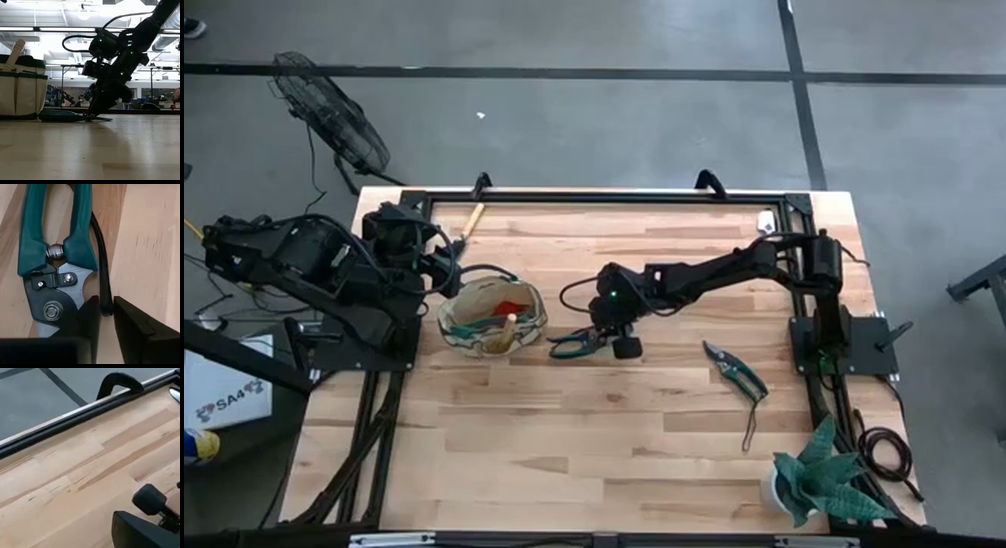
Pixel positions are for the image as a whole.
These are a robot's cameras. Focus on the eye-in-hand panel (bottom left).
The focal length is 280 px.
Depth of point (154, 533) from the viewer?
roughly 8.7 centimeters
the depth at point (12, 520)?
roughly 46.3 centimeters
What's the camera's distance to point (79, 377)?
roughly 231.7 centimeters
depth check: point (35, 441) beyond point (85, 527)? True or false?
true
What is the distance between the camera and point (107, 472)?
roughly 58.5 centimeters
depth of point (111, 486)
roughly 56.4 centimeters
